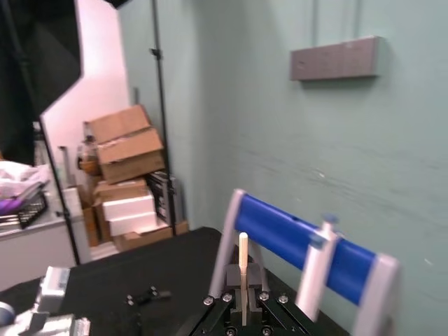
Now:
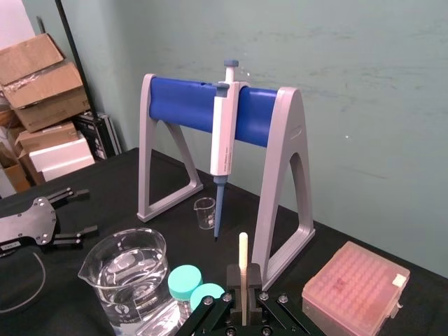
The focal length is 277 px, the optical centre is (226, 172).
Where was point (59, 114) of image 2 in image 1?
[135, 170]
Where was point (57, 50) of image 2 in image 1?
[146, 118]
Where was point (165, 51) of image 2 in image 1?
[241, 137]
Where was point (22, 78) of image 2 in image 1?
[113, 139]
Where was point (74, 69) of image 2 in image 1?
[155, 135]
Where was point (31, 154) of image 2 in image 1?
[104, 204]
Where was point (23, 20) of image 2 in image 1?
[123, 88]
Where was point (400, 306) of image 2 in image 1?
out of view
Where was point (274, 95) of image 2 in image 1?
[371, 258]
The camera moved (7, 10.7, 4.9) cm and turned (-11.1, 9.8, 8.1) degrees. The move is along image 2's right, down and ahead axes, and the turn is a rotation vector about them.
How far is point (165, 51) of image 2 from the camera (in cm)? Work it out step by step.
Match in image 1: (241, 137)
Lens distortion: small
Without the rotation = (241, 137) rotated by (11.1, -9.8, -8.1) degrees = (184, 82)
Parallax in y = 82 - 51 = 31 px
Pixels from centre = 82 - 172 = -90 px
Depth = (focal length * move down - pixels from centre * move ahead) / parallax = (277 * 10.7 - (-90) * 4.9) / 31 = (2963.9 - (-441)) / 31 = 3404.9 / 31 = 109.8 cm
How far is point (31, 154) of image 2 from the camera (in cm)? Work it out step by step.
Match in image 1: (104, 204)
Lens distortion: small
Without the rotation = (104, 204) rotated by (11.1, -9.8, -8.1) degrees = (46, 173)
Parallax in y = 173 - 154 = 19 px
Pixels from centre = 173 - 172 = 1 px
Depth = (focal length * move down - pixels from centre * move ahead) / parallax = (277 * 10.7 - 1 * 4.9) / 19 = (2963.9 - 4.9) / 19 = 2959 / 19 = 155.7 cm
